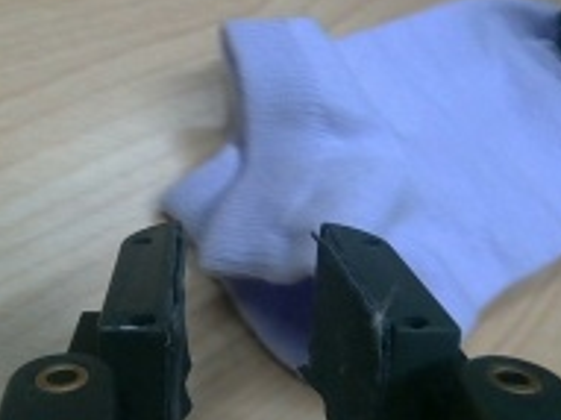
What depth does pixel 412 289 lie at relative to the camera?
0.084 meters

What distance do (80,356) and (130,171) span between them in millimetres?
85

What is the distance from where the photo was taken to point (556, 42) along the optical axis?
0.756 ft

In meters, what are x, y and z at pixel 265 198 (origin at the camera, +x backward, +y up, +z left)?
(-0.134, 0.002, 0.004)

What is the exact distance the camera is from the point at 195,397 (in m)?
0.126

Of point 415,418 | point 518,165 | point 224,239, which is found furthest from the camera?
point 518,165

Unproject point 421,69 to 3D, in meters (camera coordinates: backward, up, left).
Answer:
(-0.205, 0.042, -0.042)

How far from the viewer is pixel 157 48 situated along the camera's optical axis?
0.174 m

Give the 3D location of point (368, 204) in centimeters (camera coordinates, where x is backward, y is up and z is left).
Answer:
(-13.6, 0.1, -1.8)

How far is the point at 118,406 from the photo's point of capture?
0.069 metres

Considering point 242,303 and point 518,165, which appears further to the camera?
point 518,165

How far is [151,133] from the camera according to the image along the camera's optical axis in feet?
0.519

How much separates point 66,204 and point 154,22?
0.067m

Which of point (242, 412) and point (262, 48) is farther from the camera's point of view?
point (262, 48)

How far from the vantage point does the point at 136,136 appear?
15.5cm

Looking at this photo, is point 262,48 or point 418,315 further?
point 262,48

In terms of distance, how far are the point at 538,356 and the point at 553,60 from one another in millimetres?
105

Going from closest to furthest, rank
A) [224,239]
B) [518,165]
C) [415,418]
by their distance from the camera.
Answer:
1. [415,418]
2. [224,239]
3. [518,165]

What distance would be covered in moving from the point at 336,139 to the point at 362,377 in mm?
75

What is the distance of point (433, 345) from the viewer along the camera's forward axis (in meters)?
0.076

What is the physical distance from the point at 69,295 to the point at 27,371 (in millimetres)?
64

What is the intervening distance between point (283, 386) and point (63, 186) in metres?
0.066

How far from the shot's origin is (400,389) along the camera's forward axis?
76mm
